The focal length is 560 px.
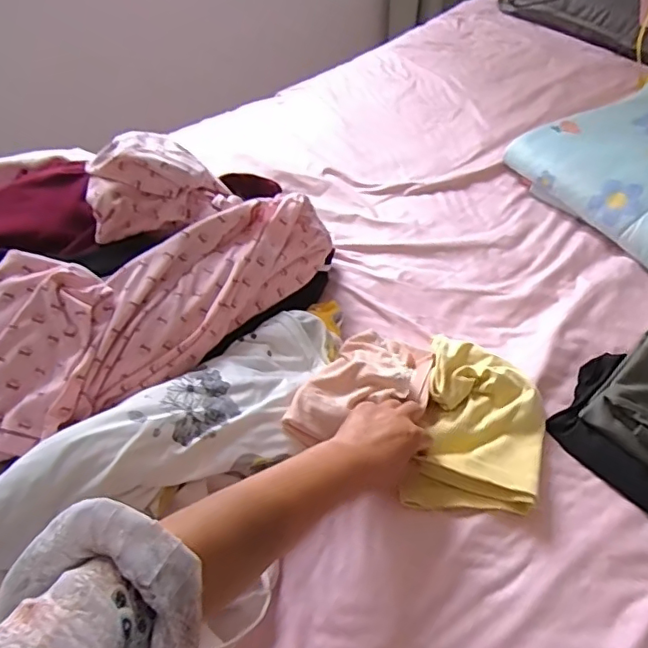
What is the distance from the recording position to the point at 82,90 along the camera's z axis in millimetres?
1390

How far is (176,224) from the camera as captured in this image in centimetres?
69.2

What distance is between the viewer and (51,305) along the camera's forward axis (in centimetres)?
57.3

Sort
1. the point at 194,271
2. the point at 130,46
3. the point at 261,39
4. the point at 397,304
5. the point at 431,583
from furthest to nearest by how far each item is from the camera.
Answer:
the point at 261,39 → the point at 130,46 → the point at 397,304 → the point at 194,271 → the point at 431,583

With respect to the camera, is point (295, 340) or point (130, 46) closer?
point (295, 340)

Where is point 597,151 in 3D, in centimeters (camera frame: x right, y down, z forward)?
(42.9, -26.9, 89.1)

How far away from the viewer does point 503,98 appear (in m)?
1.18

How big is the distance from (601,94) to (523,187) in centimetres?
37.8

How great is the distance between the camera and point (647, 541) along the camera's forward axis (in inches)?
21.88

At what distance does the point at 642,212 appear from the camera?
32.13 inches

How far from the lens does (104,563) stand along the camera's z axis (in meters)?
0.34

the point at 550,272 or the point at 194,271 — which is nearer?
the point at 194,271

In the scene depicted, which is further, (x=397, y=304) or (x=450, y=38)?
(x=450, y=38)

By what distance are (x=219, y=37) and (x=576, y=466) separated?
1.51m

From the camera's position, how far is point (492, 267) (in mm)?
826

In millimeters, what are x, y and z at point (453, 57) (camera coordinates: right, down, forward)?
(292, -598, 1294)

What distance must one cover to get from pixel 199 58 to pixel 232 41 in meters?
0.12

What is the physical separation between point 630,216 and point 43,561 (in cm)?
84.5

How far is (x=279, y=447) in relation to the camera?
57.4cm

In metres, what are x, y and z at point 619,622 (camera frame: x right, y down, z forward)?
(0.276, 0.279, 0.505)

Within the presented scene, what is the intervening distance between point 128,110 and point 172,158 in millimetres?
971

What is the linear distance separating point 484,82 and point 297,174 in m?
0.54

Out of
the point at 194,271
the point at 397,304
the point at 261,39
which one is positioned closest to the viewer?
the point at 194,271
